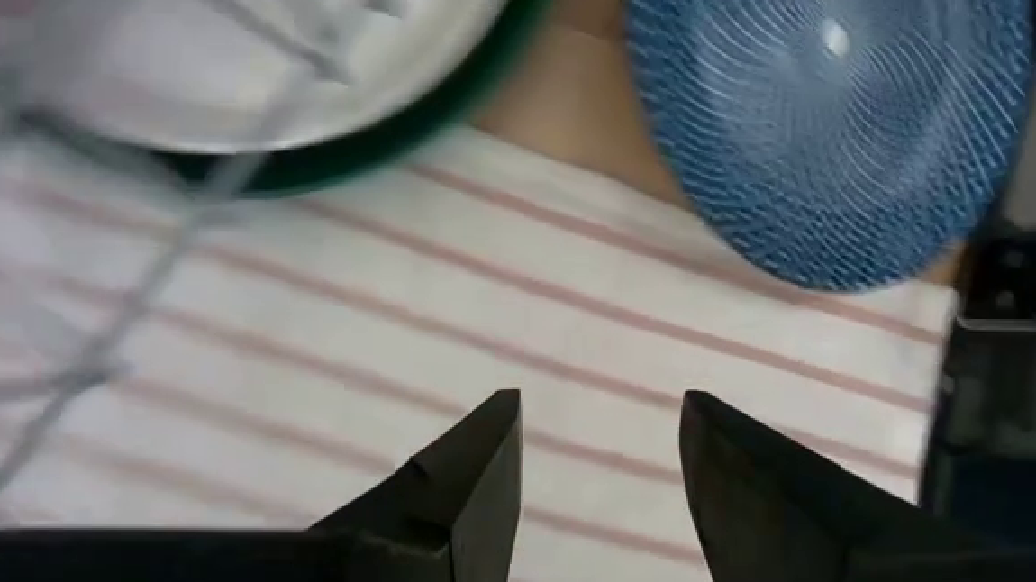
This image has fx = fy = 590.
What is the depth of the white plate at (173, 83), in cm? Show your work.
Real size ≈ 16.9 cm
Opposite edges: (33, 70), (449, 70)
Size in pixels = 449 − 33 = 416 px
Depth = focal length × real size / size in pixels = 590 × 16.9 / 416 = 24.0 cm
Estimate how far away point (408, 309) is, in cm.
24.9
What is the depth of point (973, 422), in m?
0.26
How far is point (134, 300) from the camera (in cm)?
23.4
